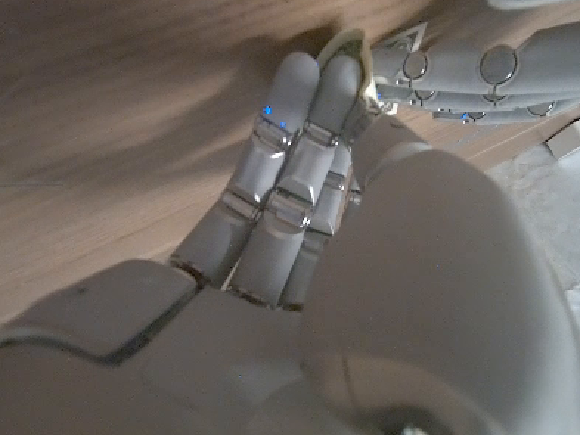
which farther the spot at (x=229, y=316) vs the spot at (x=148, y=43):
spot at (x=148, y=43)
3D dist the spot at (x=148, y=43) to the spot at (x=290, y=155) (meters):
0.051
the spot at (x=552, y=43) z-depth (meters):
0.119
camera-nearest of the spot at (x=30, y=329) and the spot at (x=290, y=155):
spot at (x=30, y=329)
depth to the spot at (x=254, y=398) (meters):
0.054
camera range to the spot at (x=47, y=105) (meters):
0.106
